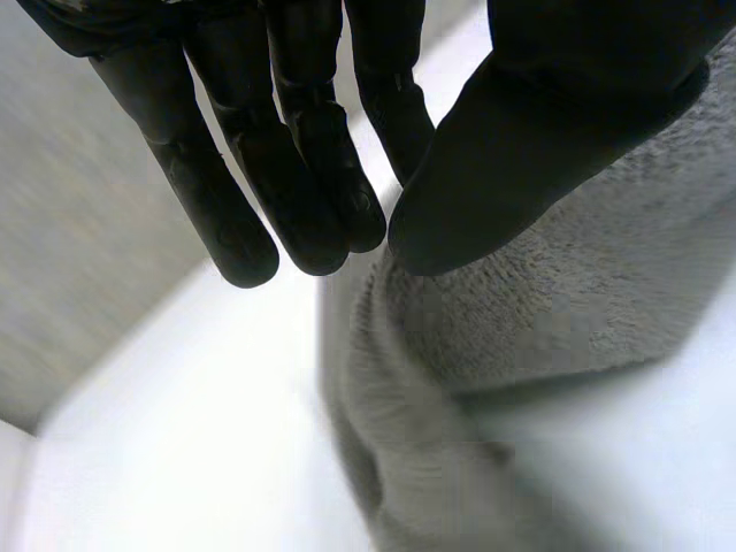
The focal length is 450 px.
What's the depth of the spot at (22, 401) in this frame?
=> 0.609 metres, roughly.
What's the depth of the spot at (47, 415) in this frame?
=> 0.625 metres, roughly.
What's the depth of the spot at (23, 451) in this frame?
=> 0.572 metres, roughly.
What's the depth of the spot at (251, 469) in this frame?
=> 0.322 metres, roughly.
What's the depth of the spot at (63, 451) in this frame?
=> 0.523 metres, roughly.
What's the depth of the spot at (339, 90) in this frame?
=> 0.706 metres, roughly.
